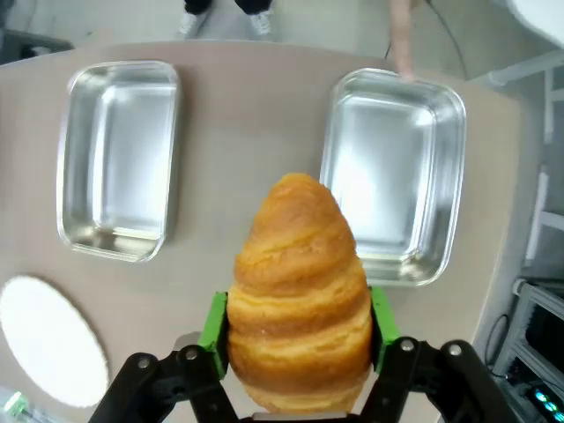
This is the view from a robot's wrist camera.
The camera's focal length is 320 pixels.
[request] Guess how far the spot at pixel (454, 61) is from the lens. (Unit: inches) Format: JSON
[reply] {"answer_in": 41.9}
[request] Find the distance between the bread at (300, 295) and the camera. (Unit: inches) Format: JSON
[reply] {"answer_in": 4.6}
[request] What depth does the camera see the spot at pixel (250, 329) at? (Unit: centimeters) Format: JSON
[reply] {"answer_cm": 11.8}
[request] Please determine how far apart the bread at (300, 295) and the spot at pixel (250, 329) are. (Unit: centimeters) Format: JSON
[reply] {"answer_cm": 2.4}
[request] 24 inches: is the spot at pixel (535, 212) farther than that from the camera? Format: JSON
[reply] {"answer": true}
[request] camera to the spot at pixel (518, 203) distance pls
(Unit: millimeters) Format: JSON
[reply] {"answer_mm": 1152}
